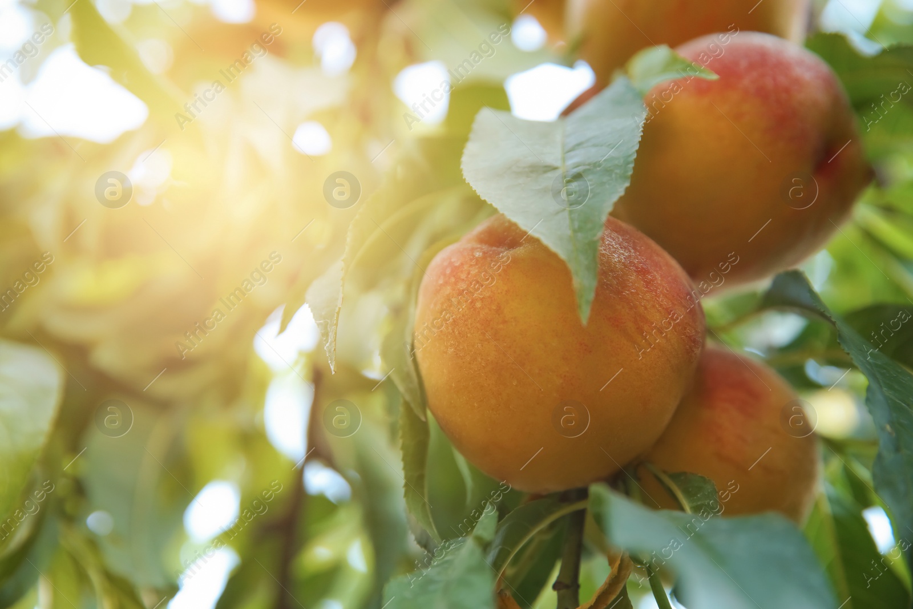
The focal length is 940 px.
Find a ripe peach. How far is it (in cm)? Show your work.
Position in the image: (552, 358)
Edges: (415, 350), (697, 358)
Size in pixels = √((697 − 415)² + (358 − 350)²) = 282 px
True size ≈ 7.2 cm
Depth = focal length × true size / size in pixels = 940 × 7.2 / 282 = 24.0 cm
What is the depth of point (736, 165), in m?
0.28
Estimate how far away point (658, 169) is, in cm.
28.3
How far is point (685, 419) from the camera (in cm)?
28.0
